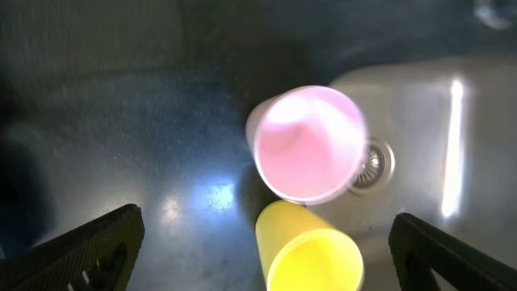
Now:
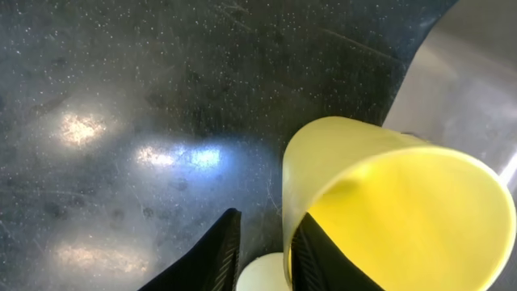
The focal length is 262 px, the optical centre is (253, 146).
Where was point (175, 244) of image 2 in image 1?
out of view
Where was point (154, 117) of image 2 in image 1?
[164, 250]
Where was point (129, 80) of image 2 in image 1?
[143, 239]
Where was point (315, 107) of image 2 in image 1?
[251, 203]
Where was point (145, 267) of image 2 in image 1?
out of view
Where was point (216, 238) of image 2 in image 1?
on the gripper
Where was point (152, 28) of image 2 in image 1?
[145, 209]
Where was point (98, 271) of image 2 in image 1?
out of view
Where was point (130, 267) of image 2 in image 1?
out of view
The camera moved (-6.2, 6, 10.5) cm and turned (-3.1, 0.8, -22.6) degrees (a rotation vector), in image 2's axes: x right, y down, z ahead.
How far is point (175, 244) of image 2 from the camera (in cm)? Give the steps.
In image 1: out of view, so can't triangulate
Depth ≈ 16.6 cm
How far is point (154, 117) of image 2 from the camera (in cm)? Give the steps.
In image 1: (164, 250)
Lens distortion: small
With the camera's turn undone = (164, 250) rotated by (3.1, -0.8, 22.6) degrees = (131, 193)
Parallax in y = 193 - 117 = 76 px
Pixels from centre = 193 - 146 = 47 px
Depth = (focal length * move down - pixels from centre * move ahead) / parallax = (262 * 6 - 47 * 10.5) / 76 = (1572 - 493.5) / 76 = 1078.5 / 76 = 14.2 cm
